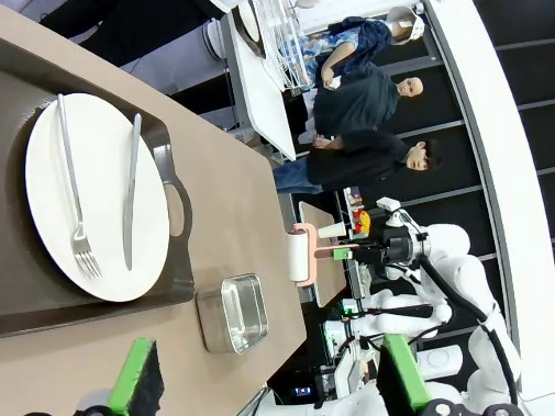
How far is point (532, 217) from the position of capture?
9.778ft

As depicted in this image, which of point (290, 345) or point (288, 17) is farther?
point (288, 17)

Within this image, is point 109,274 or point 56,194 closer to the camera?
point 56,194

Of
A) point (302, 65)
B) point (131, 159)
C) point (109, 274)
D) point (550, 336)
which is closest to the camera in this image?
point (109, 274)

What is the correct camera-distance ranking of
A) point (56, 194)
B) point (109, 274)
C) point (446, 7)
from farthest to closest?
point (446, 7) → point (109, 274) → point (56, 194)

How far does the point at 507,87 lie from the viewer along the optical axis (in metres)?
3.08

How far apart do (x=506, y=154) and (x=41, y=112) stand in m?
3.53

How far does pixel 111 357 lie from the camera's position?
403mm

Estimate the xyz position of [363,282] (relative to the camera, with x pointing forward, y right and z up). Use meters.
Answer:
(3.975, 0.881, -0.756)

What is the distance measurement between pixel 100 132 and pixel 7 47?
0.17 meters

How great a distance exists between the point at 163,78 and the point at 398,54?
231.3 cm

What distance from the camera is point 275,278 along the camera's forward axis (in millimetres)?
1042

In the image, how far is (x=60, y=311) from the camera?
1.147ft

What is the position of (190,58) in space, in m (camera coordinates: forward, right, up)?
(2.822, -0.643, 1.132)

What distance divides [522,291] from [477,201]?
2.983 feet

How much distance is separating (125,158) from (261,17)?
145.7cm

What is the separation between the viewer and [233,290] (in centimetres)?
65.5

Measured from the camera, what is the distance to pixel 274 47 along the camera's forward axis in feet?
5.77

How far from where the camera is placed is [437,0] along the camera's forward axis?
3274 mm

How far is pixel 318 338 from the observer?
2014mm

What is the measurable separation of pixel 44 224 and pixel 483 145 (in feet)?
11.48

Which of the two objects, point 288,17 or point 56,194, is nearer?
point 56,194

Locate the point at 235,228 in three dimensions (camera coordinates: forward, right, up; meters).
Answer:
(0.864, -0.091, -0.045)
